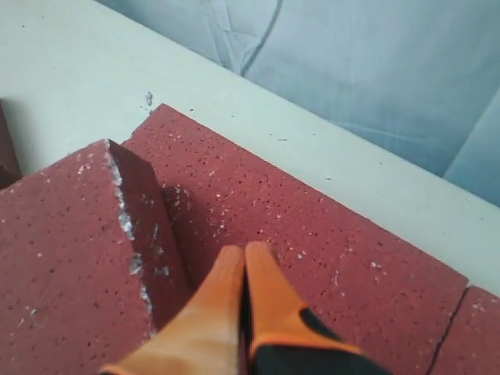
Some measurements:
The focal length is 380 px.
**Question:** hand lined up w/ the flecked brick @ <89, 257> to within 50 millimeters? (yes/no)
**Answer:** no

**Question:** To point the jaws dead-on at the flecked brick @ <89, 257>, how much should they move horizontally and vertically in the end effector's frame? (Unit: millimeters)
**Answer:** left: 72 millimeters, then down: 28 millimeters

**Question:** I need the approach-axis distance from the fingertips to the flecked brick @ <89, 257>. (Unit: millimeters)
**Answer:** 53 millimeters

